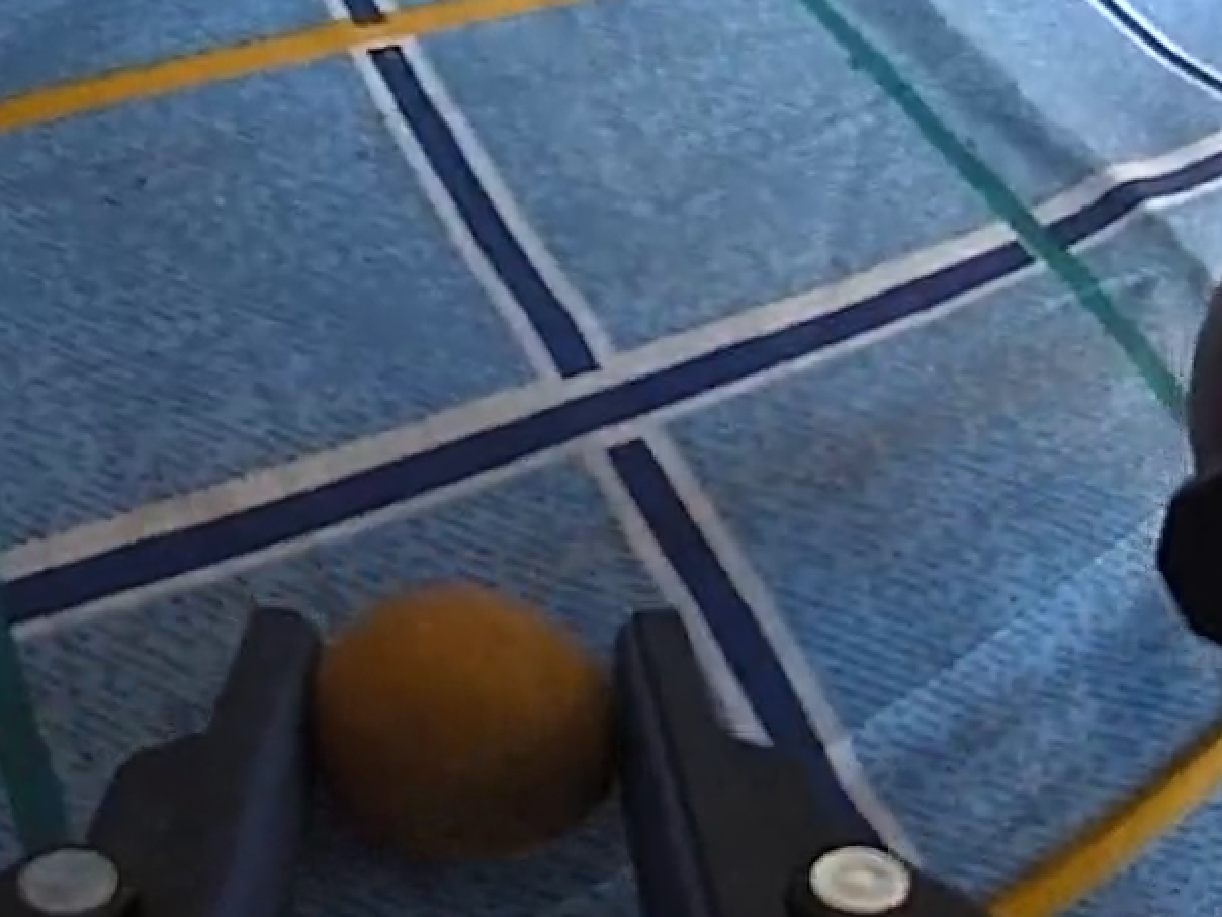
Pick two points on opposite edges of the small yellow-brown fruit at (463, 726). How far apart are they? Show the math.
True span ≈ 2.6 cm
Opposite edges: (463, 581), (463, 861)
Apparent span = 861 − 581 = 280 px
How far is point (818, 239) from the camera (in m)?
0.174
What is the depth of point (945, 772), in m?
0.124
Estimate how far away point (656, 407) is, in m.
0.153
